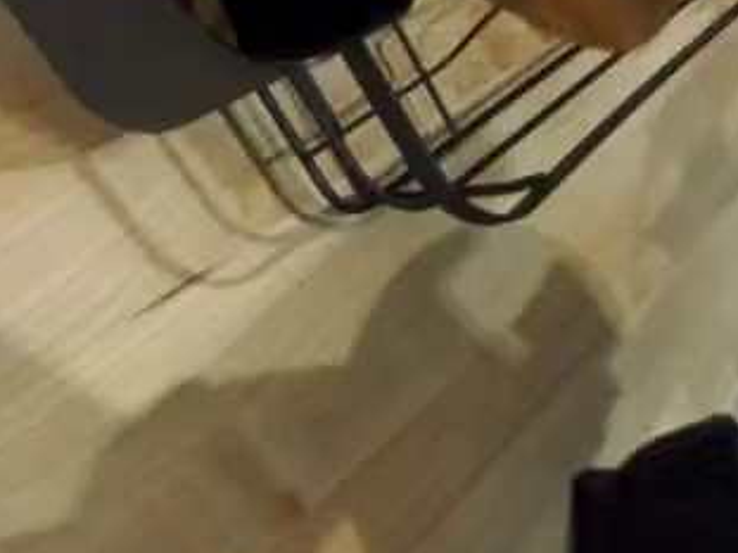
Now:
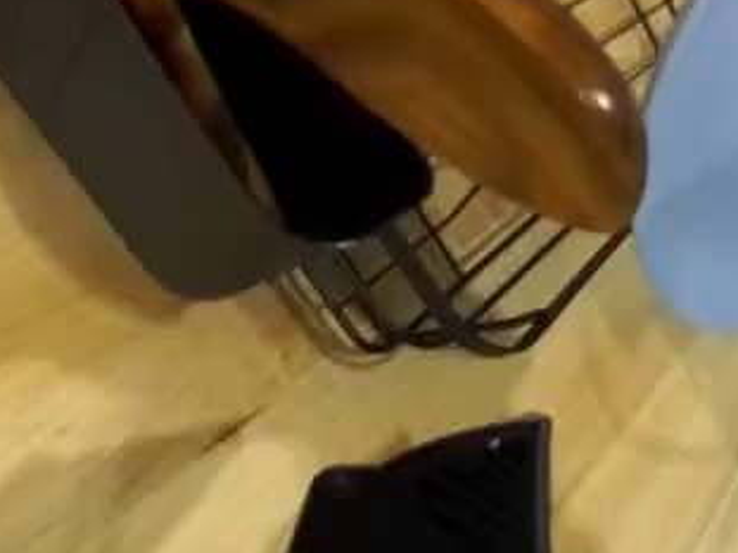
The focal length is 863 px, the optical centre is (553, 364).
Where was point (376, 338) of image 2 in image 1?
[351, 196]
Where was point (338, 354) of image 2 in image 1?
[308, 211]
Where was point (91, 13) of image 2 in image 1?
out of view
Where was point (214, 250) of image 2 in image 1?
[139, 62]
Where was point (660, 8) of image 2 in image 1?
out of view
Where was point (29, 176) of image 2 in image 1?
out of view
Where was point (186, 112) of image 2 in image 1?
out of view
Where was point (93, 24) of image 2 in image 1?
out of view
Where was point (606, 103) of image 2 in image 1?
out of view
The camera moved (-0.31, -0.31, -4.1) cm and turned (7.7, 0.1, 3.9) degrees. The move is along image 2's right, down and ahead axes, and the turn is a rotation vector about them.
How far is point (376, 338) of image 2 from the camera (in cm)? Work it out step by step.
Same point in image 1: (351, 196)
Lens distortion: small
With the camera's turn undone = (351, 196) rotated by (-7.7, -0.1, -3.9) degrees = (346, 328)
Disparity in x = 346 − 376 = -30 px
Pixels from centre = 346 − 553 = -207 px
Depth = (focal length × move right − pixels from centre × move ahead) ÷ disparity = (863 × (-0.31) − (-207) × (-4.1)) ÷ (-30) = (-267.53 − 848.7) ÷ (-30) = -1116.23 ÷ (-30) = 37.2 cm
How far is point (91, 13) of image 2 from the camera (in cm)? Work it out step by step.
Same point in image 1: out of view, so can't triangulate
Depth ≈ 20.6 cm
